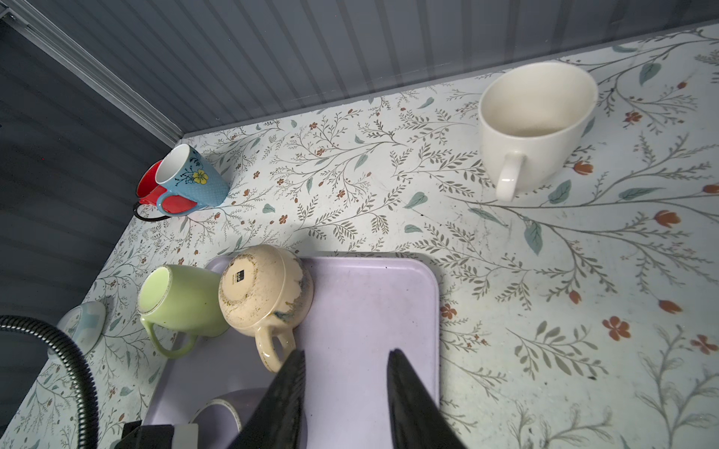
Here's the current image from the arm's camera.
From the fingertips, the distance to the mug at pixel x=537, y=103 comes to 29 cm.
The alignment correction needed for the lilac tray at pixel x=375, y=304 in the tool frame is 4 cm to the right and 13 cm down.
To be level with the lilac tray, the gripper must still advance 16 cm.
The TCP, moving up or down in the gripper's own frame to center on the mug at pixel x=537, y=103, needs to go 7 cm up.
